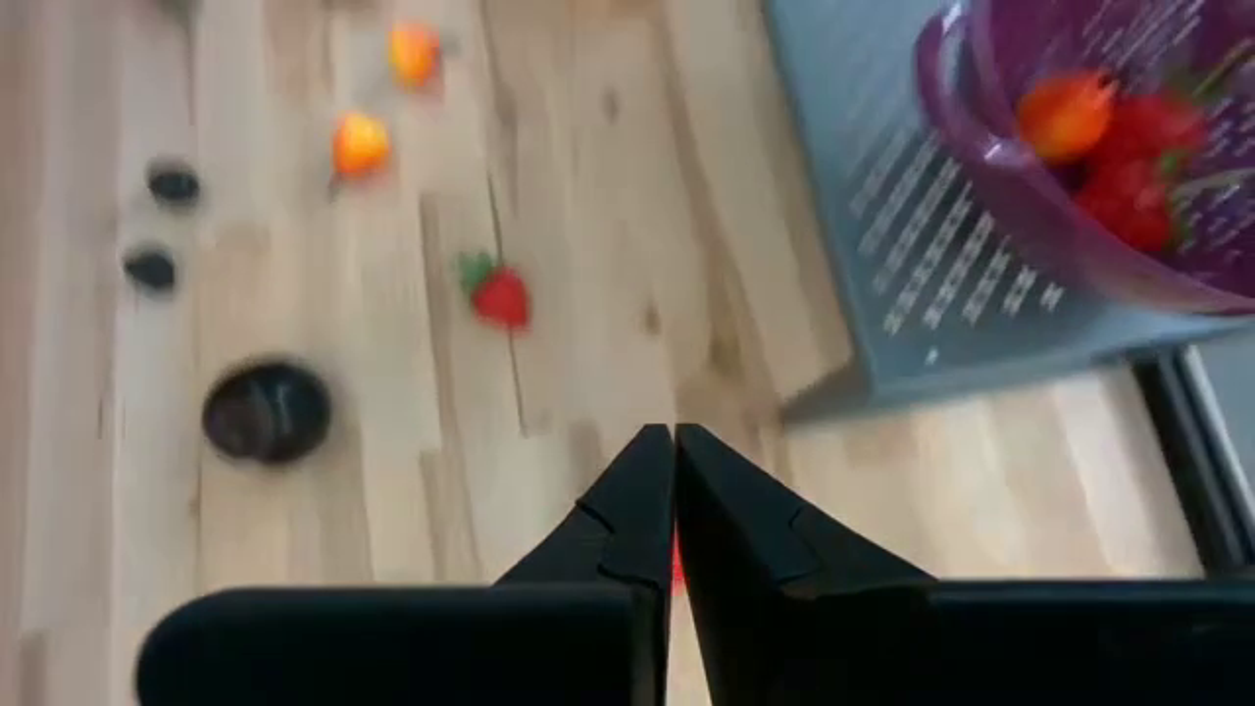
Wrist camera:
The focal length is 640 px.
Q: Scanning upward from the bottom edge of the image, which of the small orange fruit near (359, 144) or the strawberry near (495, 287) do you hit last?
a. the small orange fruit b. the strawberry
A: a
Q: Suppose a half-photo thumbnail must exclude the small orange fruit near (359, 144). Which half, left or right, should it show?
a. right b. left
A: a
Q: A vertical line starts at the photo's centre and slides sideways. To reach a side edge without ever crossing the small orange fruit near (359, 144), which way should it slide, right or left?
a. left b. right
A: b
